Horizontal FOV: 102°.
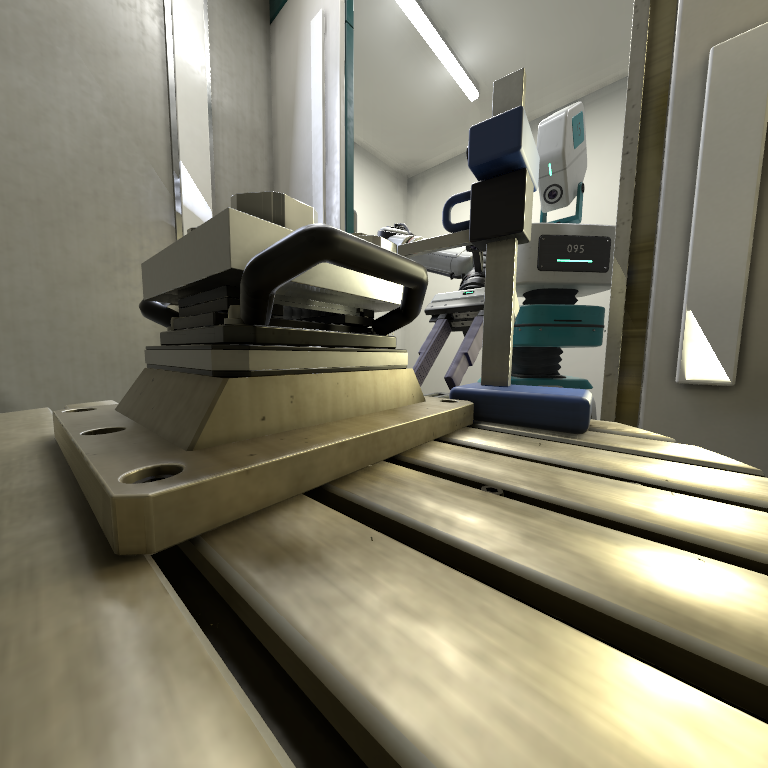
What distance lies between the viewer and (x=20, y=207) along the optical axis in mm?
739

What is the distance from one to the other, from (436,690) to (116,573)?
0.101 meters

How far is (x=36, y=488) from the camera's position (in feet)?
0.511

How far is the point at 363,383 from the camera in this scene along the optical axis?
9.52 inches

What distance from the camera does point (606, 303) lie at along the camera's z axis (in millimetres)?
2454

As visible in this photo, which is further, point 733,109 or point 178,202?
point 178,202

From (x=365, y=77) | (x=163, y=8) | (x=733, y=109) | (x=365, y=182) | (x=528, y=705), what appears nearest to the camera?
(x=528, y=705)

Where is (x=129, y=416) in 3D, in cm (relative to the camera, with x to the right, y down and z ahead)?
(-18.3, 2.3, 22.1)

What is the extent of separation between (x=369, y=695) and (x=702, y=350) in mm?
606

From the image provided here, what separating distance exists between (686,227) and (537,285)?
0.415 m

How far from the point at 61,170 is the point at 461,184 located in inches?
129.81

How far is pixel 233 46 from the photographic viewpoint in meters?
1.056

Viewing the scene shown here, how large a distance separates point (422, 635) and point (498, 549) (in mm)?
47

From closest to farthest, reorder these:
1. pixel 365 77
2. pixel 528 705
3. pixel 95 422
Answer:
1. pixel 528 705
2. pixel 95 422
3. pixel 365 77

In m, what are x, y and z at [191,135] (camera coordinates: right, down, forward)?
(-0.604, -0.780, 0.964)

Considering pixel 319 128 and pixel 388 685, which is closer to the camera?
pixel 388 685

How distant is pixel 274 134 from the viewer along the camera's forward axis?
116.8 cm

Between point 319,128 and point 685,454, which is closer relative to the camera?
point 685,454

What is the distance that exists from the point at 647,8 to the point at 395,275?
2.275 ft

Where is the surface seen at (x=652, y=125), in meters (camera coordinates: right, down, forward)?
(0.413, -0.397, 0.472)

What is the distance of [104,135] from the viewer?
32.94 inches

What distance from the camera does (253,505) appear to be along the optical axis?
0.132 m

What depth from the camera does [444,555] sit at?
4.69 inches
